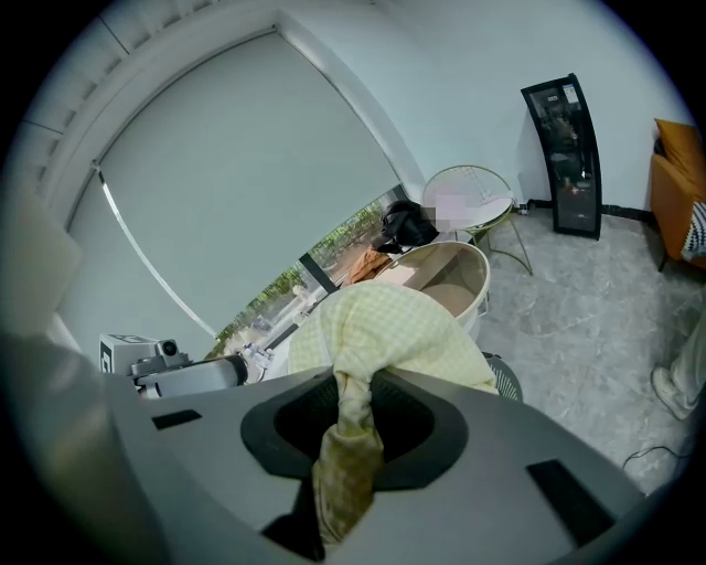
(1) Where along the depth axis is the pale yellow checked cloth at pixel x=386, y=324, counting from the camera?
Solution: ~10.7 cm
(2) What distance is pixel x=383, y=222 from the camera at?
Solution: ~113.0 cm
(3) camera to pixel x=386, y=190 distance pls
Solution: ~111.5 cm
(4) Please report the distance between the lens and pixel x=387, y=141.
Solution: ~94.5 cm
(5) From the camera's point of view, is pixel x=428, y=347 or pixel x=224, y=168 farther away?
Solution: Pixel x=224, y=168
